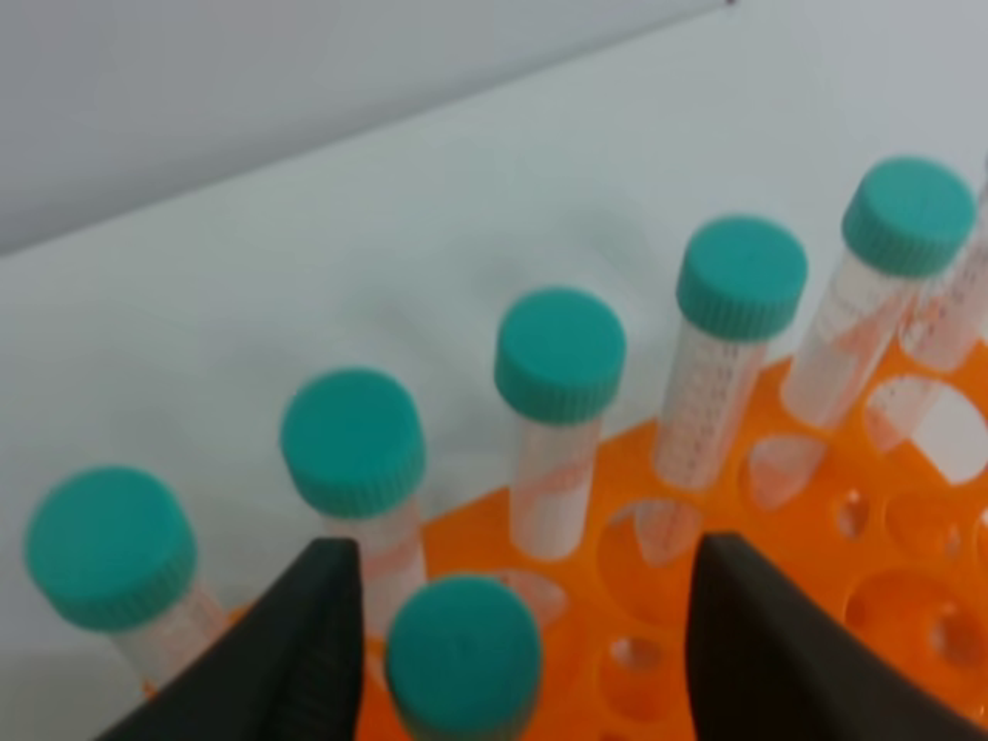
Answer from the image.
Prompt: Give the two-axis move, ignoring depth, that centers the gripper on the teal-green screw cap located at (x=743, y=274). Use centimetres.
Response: Just 3.9 cm to the right and 2.8 cm up.

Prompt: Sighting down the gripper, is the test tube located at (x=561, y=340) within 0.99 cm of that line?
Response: No.

